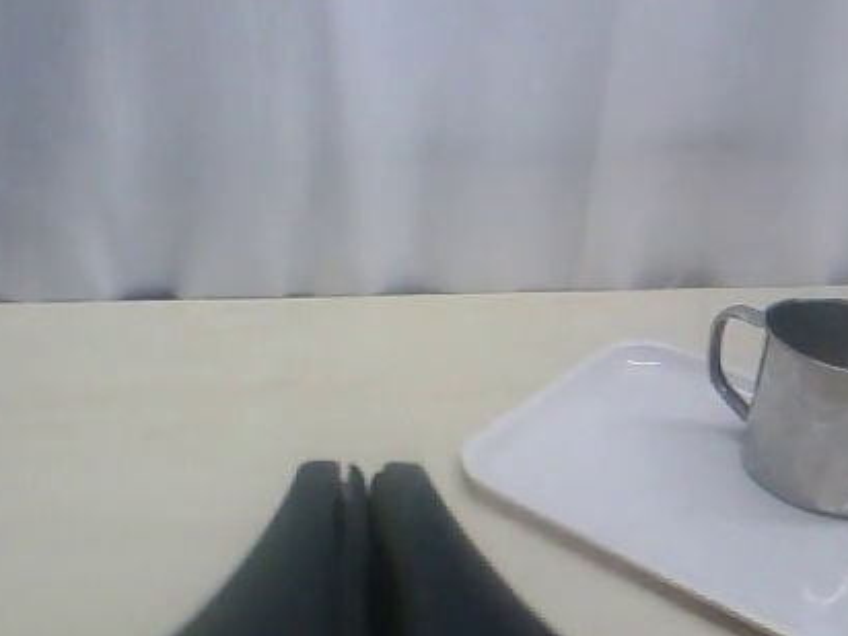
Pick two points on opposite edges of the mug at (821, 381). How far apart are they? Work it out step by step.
True size ≈ 10.7 cm
Edges: (788, 500), (845, 300)
Size in the image = √((845 - 788)² + (500 - 300)²) = 208 px
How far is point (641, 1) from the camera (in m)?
0.64
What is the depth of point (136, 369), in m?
0.63
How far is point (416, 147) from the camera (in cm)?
67.5
